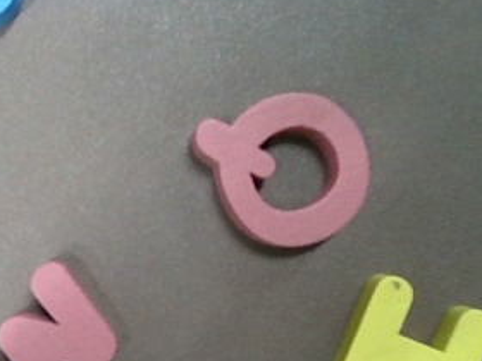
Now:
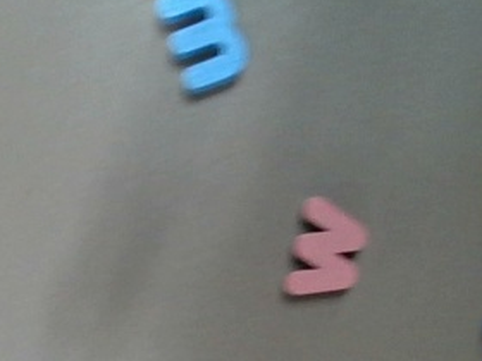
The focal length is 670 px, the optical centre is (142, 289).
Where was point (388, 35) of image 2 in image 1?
[264, 49]
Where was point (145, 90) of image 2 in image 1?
out of view
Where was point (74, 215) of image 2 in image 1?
out of view
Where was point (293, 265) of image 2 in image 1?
out of view
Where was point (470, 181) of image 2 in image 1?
[309, 318]
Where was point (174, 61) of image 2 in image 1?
out of view
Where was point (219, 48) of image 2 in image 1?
out of view
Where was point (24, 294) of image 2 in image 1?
out of view
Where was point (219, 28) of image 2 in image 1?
out of view
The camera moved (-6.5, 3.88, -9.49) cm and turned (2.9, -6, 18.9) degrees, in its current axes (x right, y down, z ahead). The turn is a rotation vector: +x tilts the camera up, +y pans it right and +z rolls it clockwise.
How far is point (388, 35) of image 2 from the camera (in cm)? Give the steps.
Match in image 1: (264, 49)
Lens distortion: small
Without the rotation = (264, 49) rotated by (-2.9, 6, -18.9) degrees = (254, 44)
Shift in x = 254 - 388 = -134 px
Pixels from centre = 254 - 142 = 112 px
Depth = (focal length * move right - pixels from centre * move ahead) / shift = (670 * (-6.5) - 112 * (-9.49)) / (-134) = (-4355 - (-1062.88)) / (-134) = -3292.12 / (-134) = 24.6 cm
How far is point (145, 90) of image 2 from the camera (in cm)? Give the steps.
Match in image 1: out of view, so can't triangulate
Estimated depth ≈ 24.8 cm
